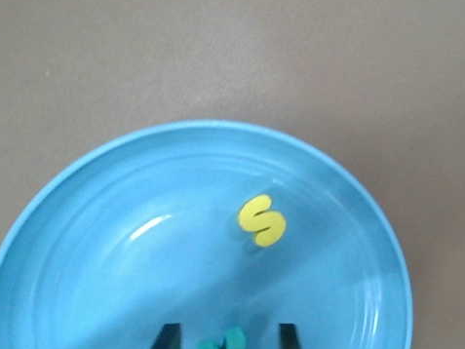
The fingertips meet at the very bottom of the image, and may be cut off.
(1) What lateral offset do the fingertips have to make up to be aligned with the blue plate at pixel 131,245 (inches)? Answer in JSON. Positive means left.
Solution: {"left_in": 1.9}
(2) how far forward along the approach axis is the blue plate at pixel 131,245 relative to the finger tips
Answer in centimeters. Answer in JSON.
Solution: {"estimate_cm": 2.2}
